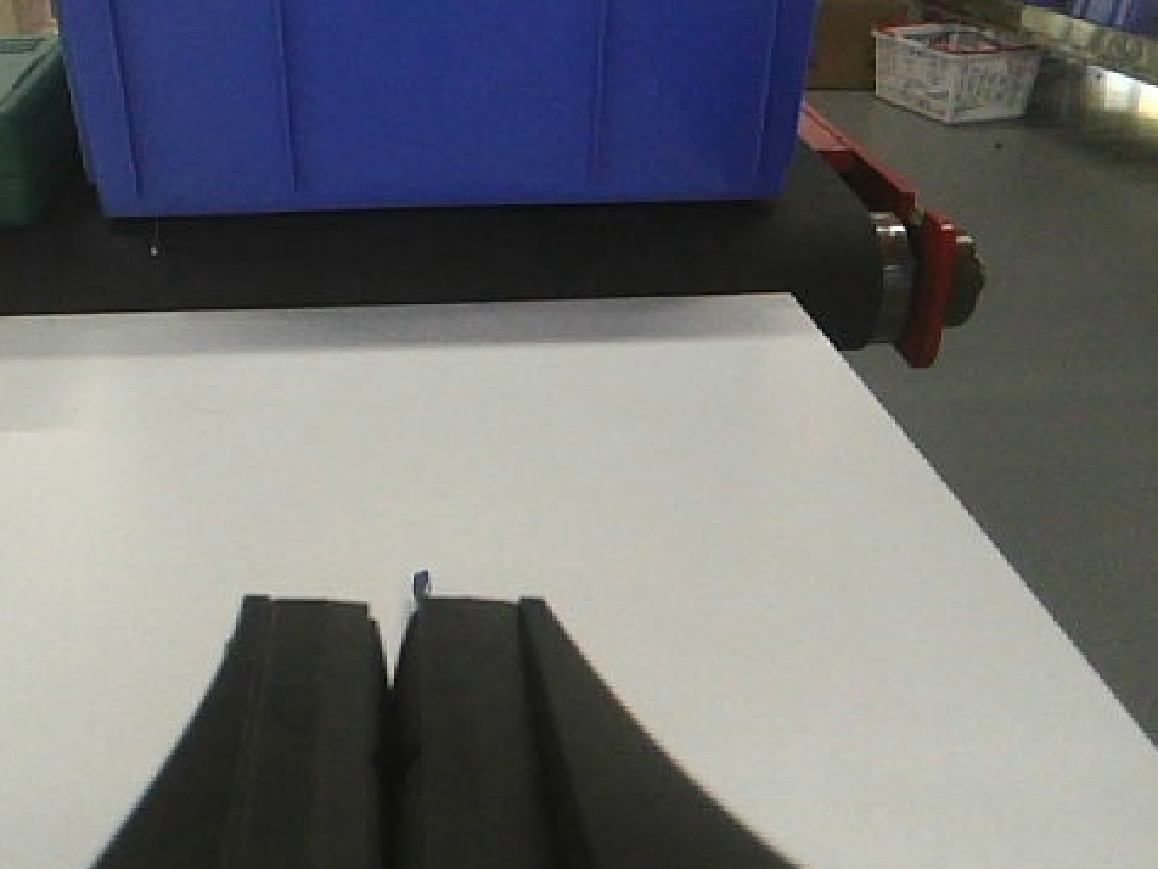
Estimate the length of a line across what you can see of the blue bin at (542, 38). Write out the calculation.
True span ≈ 43.9 cm
Endpoints: (67, 53), (809, 31)
Apparent span = √((809 − 67)² + (53 − 31)²) = 742 px
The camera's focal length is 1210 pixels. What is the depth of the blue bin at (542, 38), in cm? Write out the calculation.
Depth = focal length × true span / apparent span = 1210 × 43.9 / 742 = 71.6 cm
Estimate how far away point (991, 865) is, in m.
0.35
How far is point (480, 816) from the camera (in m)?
0.09
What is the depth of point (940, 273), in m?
0.73
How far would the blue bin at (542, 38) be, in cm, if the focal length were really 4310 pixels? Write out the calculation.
Depth = focal length × true span / apparent span = 4310 × 43.9 / 742 = 255.0 cm
